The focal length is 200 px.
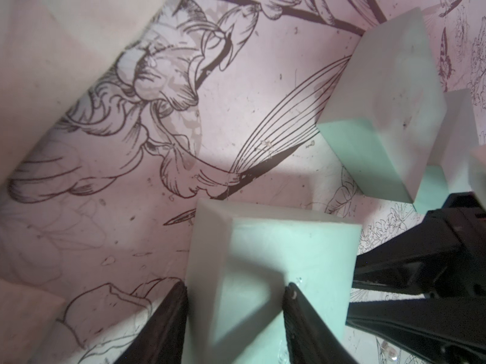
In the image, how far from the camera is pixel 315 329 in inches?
2.68

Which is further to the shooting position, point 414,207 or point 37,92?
point 414,207

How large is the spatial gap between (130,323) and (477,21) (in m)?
0.54

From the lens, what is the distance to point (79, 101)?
0.07 m

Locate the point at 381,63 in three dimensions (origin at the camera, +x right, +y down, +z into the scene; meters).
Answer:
(0.086, -0.069, 0.129)

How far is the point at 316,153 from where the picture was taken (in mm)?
149

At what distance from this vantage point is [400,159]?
0.14m

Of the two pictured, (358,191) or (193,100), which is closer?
(193,100)

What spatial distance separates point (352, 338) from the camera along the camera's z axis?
20.7cm

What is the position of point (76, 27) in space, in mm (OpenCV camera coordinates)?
(-56, -49, 66)

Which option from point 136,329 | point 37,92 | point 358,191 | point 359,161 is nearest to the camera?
point 37,92

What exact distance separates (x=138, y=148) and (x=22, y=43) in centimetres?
4.4

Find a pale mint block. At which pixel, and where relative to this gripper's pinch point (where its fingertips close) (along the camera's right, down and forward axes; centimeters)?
(380, 126), offset (8.5, -8.0, 2.8)

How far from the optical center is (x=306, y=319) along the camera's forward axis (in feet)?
0.24

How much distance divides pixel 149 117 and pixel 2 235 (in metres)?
0.06

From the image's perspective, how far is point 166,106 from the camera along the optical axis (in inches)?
3.60

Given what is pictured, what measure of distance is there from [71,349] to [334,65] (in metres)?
0.21

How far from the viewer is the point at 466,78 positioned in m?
0.31
